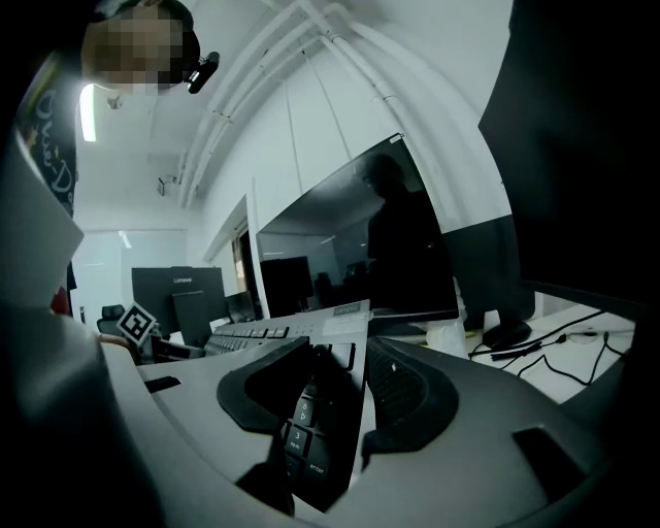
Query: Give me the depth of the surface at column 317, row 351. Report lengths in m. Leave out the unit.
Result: 0.104
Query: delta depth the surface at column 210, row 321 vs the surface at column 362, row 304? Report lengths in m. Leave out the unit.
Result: 0.622
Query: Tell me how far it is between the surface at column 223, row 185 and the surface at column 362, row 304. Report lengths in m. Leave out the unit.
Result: 2.244
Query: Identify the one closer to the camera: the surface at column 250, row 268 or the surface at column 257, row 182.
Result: surface at column 257, row 182
